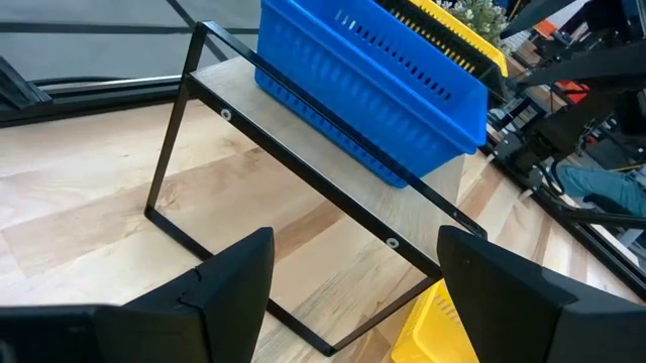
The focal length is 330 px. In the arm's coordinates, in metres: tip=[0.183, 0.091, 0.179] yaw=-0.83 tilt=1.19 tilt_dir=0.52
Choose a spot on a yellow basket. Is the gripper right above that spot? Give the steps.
Yellow basket: pixel (434, 342)
Going straight down, the gripper lands: below the picture
Offset right in the picture ≈ 0.219 m
Offset up in the picture ≈ 0.060 m
Picture right, in the arm's axes = (cos(yaw), sin(yaw)) = (cos(-0.83), sin(-0.83)) = (0.675, -0.738)
Picture up, in the arm's axes = (-sin(yaw), cos(yaw)) = (0.738, 0.675)
Move = offset right × picture right + offset up × picture up = 0.219 × (0.675, -0.738) + 0.060 × (0.738, 0.675) = (0.192, -0.121) m
New position = tip + move = (0.183, 0.091) + (0.192, -0.121) = (0.375, -0.030) m
Length of the move = √(0.192² + (-0.121)²) = 0.227 m
Lined up (within 0.02 m)? 0.227 ≥ 0.02, so no
